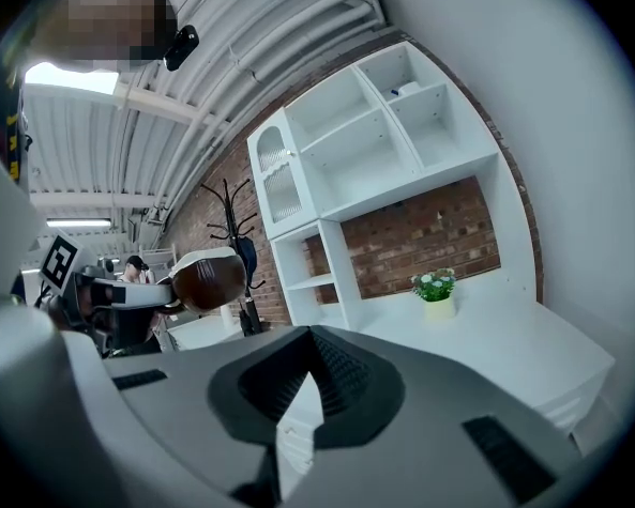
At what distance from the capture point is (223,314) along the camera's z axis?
120.4cm

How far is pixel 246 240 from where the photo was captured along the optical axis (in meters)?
0.91

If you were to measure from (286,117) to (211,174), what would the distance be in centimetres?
150.5

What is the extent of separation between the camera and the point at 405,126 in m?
0.59

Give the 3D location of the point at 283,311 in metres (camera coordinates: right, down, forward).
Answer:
(-0.267, 0.457, 1.220)

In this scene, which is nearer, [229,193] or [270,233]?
[270,233]

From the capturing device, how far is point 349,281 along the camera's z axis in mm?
735

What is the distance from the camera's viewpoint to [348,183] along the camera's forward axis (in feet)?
2.62

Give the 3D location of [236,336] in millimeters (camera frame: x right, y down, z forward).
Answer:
(-574, 594, 1010)

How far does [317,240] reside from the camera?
1012 millimetres

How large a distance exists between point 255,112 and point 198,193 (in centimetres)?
132.6

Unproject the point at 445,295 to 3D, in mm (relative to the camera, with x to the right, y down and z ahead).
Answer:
(488, 162, 518)

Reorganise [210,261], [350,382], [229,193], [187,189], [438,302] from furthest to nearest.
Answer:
1. [187,189]
2. [229,193]
3. [438,302]
4. [210,261]
5. [350,382]

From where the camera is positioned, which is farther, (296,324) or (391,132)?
(296,324)

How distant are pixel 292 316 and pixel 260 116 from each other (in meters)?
1.69

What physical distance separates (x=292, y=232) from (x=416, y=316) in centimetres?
65.6

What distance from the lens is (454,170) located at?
42.1 cm

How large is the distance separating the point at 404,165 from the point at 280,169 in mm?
570

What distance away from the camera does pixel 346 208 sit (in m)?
0.59

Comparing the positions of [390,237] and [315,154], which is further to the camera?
[390,237]

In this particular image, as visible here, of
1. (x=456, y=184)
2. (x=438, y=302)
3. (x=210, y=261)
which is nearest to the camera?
(x=210, y=261)

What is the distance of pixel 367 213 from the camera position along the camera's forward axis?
849 millimetres

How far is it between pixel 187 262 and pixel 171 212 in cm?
355.1
